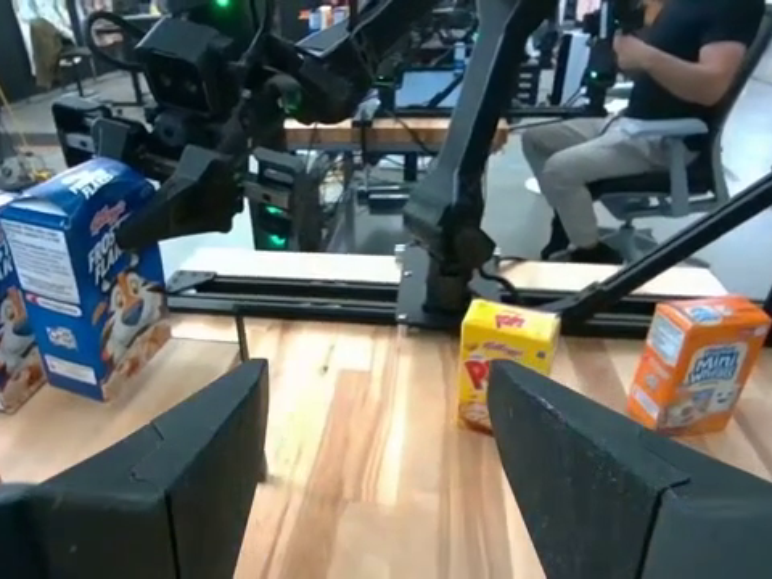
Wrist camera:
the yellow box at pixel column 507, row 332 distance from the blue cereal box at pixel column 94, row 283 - 12.2 inches
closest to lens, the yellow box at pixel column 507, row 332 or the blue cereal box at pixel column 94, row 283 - the blue cereal box
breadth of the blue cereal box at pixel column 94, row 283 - 3.1 inches
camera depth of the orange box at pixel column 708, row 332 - 16.5 inches
